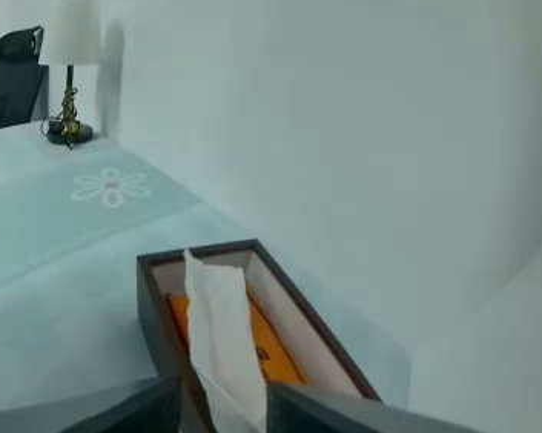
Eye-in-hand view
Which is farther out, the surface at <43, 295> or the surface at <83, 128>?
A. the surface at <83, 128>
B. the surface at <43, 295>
A. the surface at <83, 128>

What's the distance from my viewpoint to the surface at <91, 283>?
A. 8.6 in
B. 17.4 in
A. 8.6 in

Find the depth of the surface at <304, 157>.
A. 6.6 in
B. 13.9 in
B. 13.9 in

